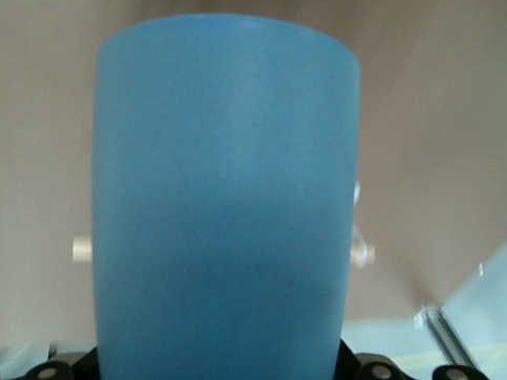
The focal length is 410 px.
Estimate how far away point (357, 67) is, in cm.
9.9
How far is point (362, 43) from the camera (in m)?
0.427
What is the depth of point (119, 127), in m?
0.082
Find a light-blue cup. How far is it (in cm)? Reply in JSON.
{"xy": [226, 215], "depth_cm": 7.6}
